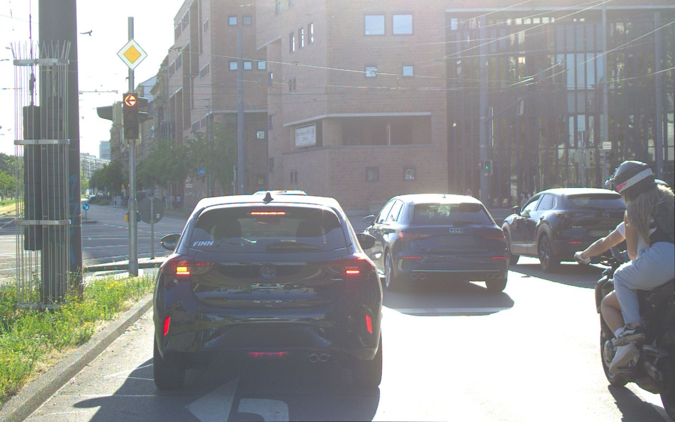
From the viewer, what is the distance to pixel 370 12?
3062 inches

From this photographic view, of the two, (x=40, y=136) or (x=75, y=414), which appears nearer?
(x=75, y=414)

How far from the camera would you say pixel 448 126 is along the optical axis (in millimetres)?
77781

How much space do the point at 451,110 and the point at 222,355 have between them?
70215 mm

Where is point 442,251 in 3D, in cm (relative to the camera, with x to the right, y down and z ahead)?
(149, 62, 1674)

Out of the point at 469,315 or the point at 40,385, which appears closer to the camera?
the point at 40,385

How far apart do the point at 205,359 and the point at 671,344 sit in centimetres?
316

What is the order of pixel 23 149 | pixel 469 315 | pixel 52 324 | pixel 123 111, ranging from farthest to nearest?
pixel 123 111 → pixel 469 315 → pixel 23 149 → pixel 52 324

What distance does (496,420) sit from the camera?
8.02m

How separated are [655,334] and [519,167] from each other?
69366mm

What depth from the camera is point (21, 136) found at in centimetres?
1351

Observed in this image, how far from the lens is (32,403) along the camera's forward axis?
7.94 meters

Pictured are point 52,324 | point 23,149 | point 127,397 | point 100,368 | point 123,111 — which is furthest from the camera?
point 123,111

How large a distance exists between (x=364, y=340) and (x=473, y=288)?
1005 centimetres

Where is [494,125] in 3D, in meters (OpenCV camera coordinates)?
(9.23, -4.68, 69.81)

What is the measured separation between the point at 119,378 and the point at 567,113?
67.9m

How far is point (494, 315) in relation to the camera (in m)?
14.5

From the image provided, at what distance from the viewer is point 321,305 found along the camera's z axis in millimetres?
8468

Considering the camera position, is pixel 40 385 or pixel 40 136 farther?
pixel 40 136

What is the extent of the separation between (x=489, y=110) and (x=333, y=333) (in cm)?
6983

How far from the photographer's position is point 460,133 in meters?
78.4

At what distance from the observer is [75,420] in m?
7.92

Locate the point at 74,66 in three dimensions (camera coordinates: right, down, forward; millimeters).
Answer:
(-2964, -1579, 13671)
